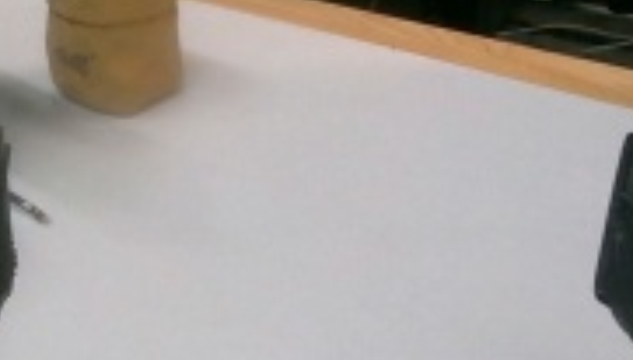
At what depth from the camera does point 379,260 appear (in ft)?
1.085

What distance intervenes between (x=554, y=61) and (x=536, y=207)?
0.205m

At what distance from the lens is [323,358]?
0.283 m

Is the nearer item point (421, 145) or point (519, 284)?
point (519, 284)

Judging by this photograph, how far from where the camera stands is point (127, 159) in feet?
1.312

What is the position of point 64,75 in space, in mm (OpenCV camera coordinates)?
(-152, -63, 441)

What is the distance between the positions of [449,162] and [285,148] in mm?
85

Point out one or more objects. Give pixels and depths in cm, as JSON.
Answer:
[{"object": "tan cup", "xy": [113, 33], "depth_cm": 40.9}]

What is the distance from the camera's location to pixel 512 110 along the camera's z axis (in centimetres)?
44.4

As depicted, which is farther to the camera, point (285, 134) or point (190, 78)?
point (190, 78)

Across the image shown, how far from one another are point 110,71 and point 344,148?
5.48 inches

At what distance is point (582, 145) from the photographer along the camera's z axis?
0.412 metres

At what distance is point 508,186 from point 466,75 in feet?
0.424

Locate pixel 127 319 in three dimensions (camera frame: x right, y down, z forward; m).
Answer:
(-0.075, 0.055, 0.297)

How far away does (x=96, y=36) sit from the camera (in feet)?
1.349

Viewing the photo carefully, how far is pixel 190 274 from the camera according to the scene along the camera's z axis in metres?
0.322

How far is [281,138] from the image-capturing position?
1.374 ft

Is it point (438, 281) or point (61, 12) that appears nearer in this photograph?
point (438, 281)
